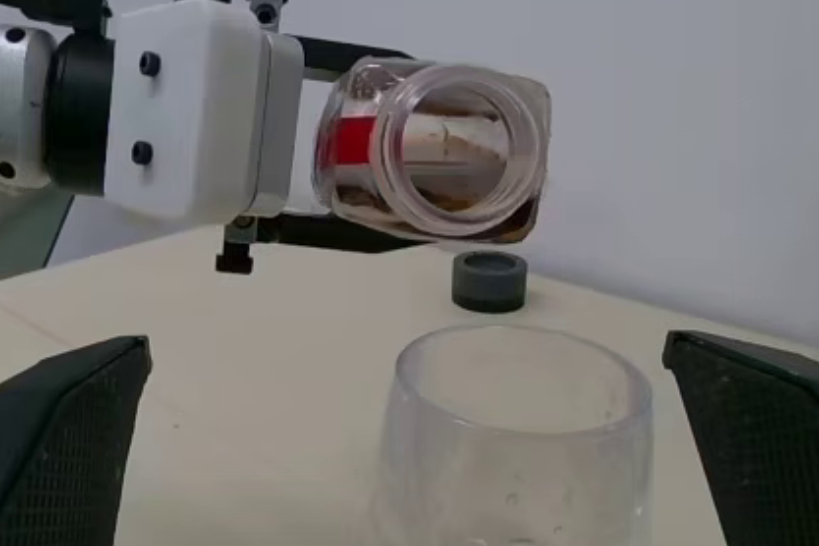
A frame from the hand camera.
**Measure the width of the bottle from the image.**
2.1 inches

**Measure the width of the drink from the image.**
2.2 inches

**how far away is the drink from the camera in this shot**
7.0 inches

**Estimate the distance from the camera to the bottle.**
6.9 inches

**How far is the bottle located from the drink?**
0.4 inches

